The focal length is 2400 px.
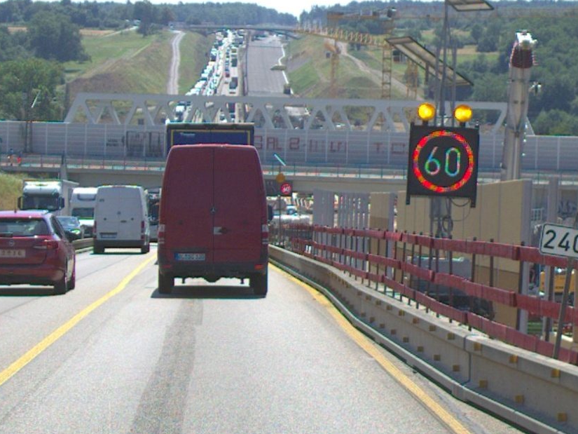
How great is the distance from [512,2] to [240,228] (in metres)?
9.43

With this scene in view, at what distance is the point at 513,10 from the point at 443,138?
300 cm

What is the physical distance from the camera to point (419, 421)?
17.3 metres

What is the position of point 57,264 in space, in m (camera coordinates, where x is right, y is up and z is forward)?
(-3.96, -0.81, 40.93)

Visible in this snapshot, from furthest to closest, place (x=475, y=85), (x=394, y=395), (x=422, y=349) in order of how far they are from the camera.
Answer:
1. (x=475, y=85)
2. (x=422, y=349)
3. (x=394, y=395)

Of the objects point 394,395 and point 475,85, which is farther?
point 475,85

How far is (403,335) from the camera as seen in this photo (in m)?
26.5

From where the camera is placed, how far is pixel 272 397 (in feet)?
63.0

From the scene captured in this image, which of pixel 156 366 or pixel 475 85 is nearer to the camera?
pixel 156 366

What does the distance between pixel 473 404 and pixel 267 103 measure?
2032 inches

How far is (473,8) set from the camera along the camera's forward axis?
4799 cm

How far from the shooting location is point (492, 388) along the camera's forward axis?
1877cm

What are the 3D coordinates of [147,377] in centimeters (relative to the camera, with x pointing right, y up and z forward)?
(-126, -141, 2127)

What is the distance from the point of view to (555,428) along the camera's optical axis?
15.9 meters

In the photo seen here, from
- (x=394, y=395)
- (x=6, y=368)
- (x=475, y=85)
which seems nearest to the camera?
(x=394, y=395)

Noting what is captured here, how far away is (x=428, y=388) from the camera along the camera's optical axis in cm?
2024

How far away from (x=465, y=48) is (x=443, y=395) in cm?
2813

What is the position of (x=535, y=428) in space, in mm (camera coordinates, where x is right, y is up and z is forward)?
(1703, -1450, 16601)

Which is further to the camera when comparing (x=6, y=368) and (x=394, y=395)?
(x=6, y=368)

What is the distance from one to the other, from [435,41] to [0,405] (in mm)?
30696

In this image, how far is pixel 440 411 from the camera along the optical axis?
1807 cm

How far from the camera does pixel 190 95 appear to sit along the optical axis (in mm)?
70098

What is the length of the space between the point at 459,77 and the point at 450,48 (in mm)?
1055
